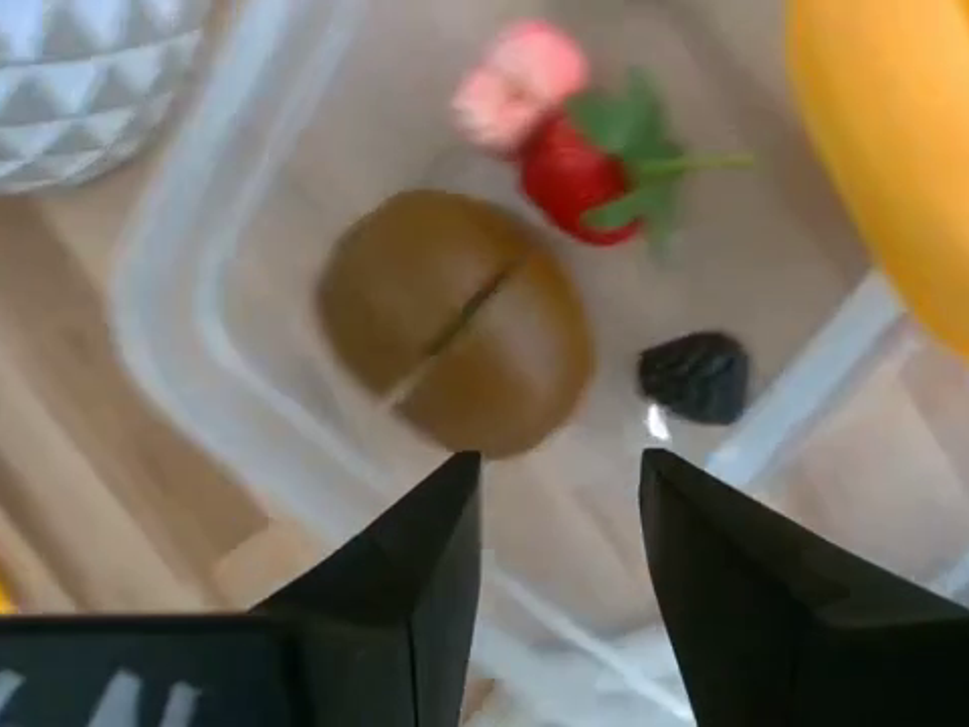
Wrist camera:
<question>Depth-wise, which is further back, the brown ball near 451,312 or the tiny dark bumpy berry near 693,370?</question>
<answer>tiny dark bumpy berry</answer>
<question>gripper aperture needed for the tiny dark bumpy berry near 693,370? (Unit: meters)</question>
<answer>0.027</answer>
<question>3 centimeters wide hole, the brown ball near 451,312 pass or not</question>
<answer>nope</answer>
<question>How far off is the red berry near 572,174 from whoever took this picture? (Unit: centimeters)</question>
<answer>13.9</answer>
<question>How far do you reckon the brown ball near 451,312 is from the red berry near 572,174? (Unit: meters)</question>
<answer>0.039</answer>
